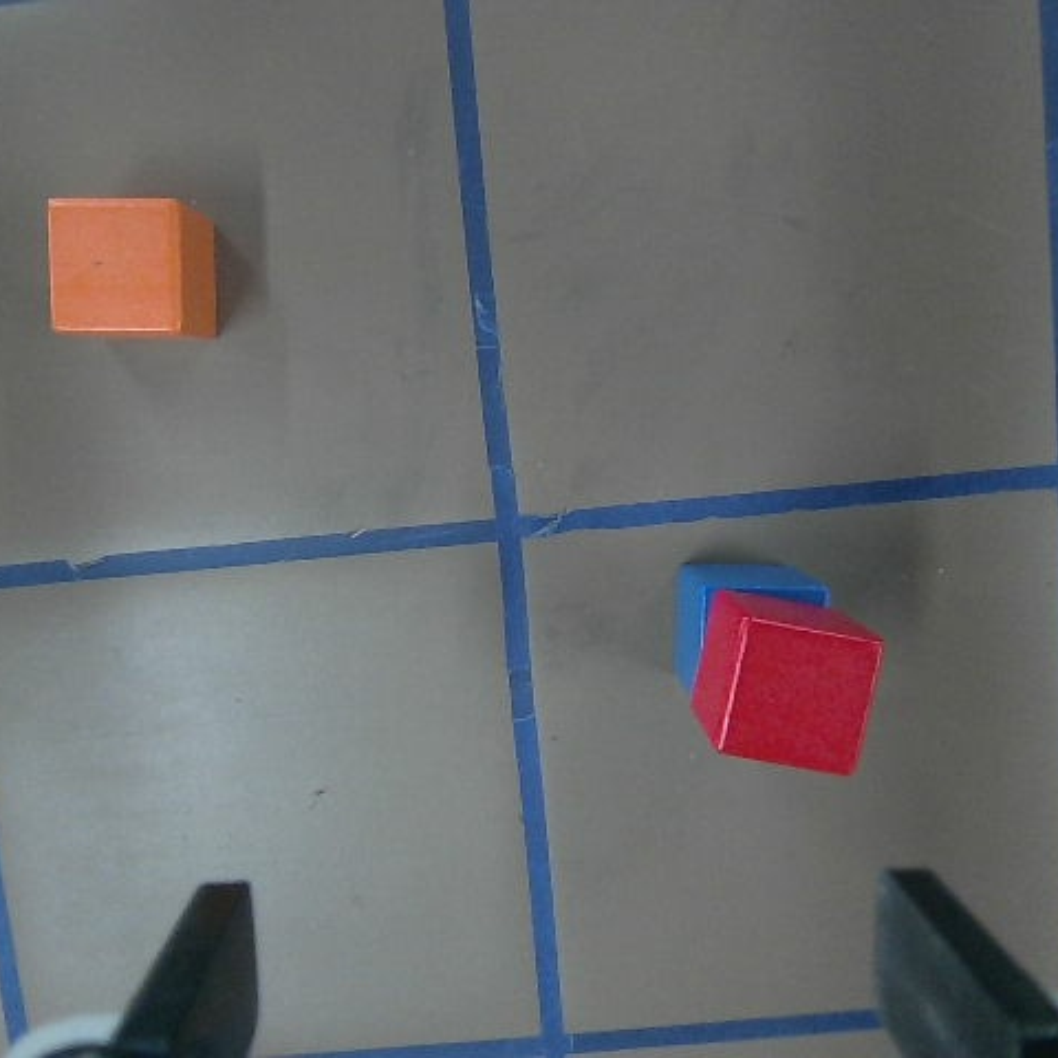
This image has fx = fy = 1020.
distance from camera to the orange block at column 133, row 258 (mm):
376
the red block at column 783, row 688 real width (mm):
62
